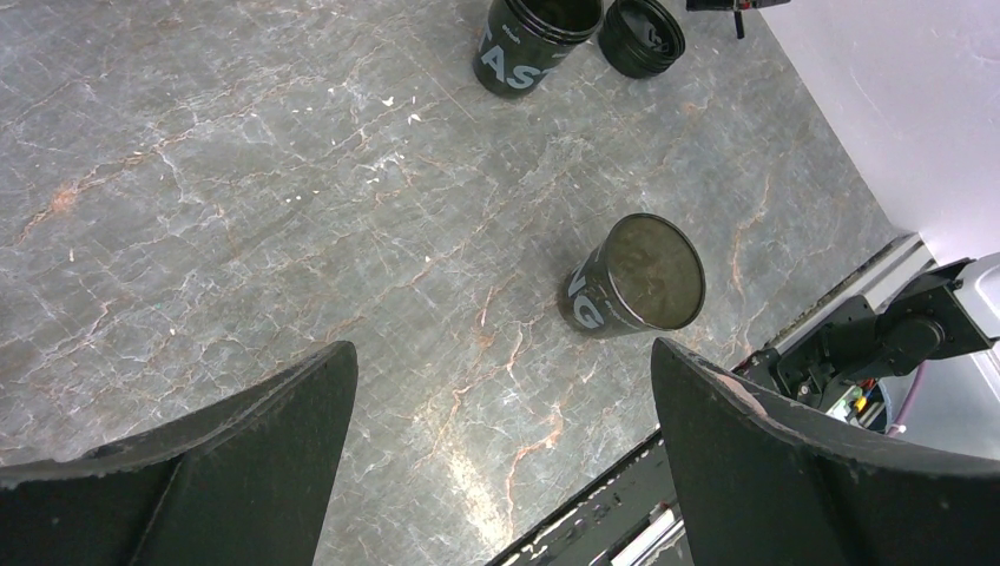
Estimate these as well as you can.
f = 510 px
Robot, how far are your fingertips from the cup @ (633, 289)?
roughly 21.8 cm
